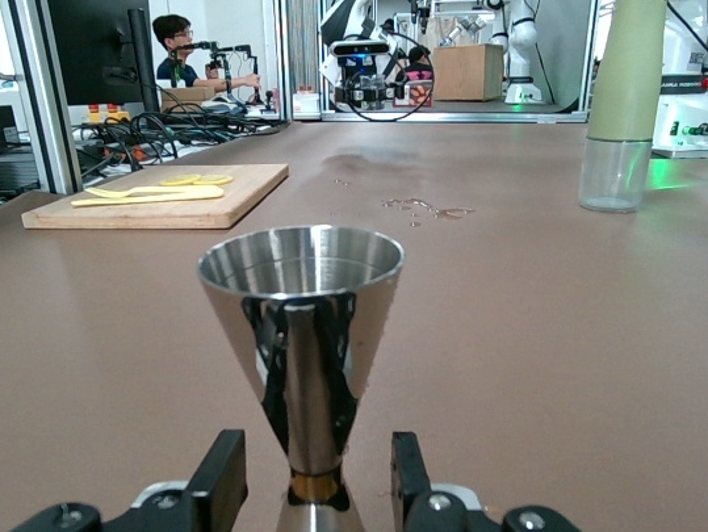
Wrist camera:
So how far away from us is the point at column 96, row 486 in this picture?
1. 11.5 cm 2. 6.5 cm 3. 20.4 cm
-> 3.
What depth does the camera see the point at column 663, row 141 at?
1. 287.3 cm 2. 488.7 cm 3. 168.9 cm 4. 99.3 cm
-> 4.
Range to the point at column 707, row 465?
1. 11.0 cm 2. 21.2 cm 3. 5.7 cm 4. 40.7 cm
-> 2.
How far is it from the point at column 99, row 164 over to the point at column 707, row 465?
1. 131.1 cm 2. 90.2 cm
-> 2.
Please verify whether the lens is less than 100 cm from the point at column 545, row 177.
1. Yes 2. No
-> 1.
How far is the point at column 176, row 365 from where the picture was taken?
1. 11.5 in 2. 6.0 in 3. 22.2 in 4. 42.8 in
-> 1.
